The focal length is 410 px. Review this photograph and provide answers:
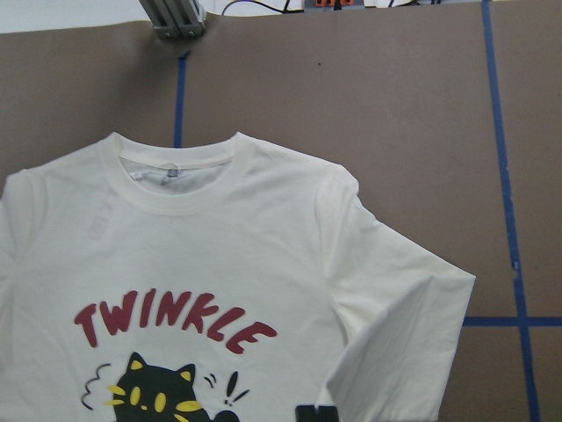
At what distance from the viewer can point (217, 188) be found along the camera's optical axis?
1.667ft

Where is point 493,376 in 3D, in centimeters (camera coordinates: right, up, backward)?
(22.4, -17.6, -42.8)

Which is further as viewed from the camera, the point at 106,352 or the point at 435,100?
the point at 435,100

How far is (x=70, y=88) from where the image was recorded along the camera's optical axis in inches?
22.19

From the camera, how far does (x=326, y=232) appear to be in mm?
483

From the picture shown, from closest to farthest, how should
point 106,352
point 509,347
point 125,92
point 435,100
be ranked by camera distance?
point 509,347
point 106,352
point 435,100
point 125,92

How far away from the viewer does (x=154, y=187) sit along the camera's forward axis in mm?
516

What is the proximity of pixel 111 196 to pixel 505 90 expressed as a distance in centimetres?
50.9

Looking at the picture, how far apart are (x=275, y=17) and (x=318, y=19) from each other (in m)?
0.06

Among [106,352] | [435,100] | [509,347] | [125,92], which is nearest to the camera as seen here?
[509,347]

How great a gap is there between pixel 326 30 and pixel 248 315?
38.1cm

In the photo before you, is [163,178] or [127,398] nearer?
[127,398]

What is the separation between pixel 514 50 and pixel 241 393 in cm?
52.7

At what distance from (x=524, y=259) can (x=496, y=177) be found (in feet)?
0.32

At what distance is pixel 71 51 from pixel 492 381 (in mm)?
679

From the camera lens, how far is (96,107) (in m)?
0.55

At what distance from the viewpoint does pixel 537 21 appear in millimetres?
514

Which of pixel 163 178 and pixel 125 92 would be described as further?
pixel 125 92

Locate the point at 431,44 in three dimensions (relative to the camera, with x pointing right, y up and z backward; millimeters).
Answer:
(192, 212, -522)

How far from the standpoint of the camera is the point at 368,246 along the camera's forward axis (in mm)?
463

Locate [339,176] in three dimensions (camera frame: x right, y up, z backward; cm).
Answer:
(7.0, 4.1, -49.5)

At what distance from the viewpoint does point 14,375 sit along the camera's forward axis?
473 millimetres

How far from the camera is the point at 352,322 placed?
44.9cm
